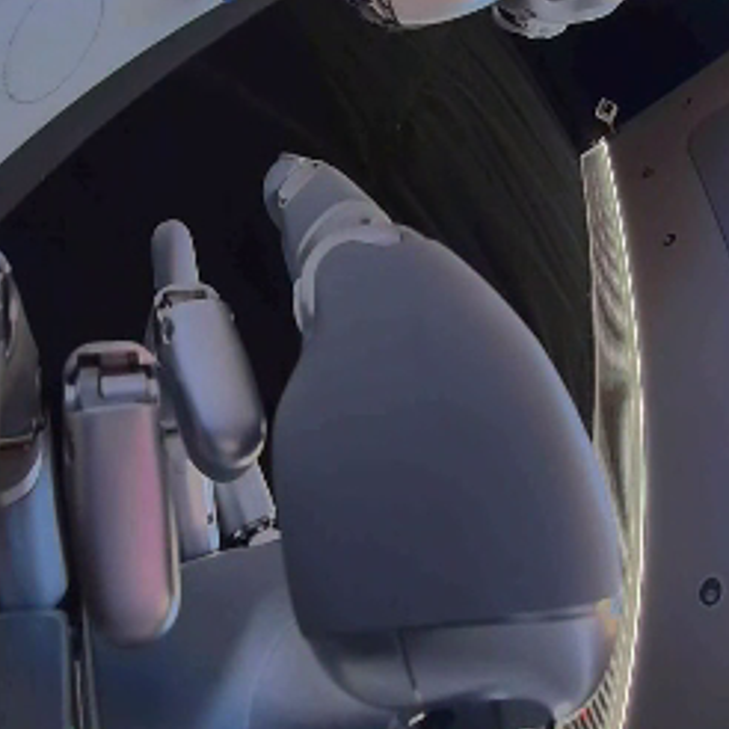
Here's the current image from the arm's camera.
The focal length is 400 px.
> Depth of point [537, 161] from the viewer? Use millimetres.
2115mm
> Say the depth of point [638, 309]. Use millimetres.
2215mm
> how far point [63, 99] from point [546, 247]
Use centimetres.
213.6cm
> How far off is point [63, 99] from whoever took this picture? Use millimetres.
170mm
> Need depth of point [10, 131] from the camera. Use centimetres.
14.3cm
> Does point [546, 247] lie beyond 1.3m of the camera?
yep
